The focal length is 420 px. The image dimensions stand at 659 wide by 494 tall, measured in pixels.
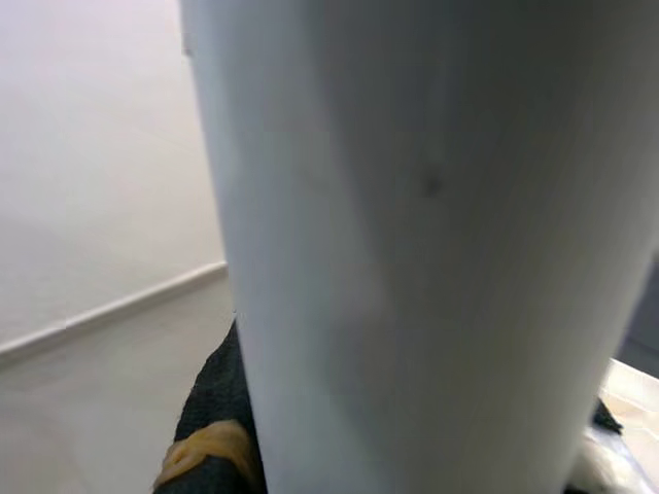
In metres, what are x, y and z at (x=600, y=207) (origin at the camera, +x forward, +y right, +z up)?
(0.045, 0.029, 0.004)

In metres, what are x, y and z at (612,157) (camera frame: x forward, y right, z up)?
(0.043, 0.029, 0.009)

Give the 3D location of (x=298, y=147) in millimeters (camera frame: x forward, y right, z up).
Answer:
(41, -3, 9)

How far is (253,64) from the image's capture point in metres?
0.041

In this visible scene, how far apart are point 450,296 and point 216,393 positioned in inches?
1.74

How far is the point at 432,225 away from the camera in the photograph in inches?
1.60

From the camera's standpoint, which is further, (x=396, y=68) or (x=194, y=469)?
(x=194, y=469)

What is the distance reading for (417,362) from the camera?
1.76 inches

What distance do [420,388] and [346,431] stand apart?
0.48 inches

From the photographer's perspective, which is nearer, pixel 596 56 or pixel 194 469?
pixel 596 56

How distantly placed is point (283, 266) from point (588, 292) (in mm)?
36

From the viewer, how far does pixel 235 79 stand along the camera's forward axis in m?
0.043

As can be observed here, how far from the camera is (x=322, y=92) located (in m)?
0.039

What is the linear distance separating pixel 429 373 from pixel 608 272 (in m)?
0.027

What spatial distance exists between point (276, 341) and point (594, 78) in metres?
0.044

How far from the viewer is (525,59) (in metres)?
0.037

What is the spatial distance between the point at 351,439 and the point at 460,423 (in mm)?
13

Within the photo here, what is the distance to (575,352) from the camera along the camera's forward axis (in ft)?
0.164

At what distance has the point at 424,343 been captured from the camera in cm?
4.4

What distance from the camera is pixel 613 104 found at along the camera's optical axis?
0.133 ft
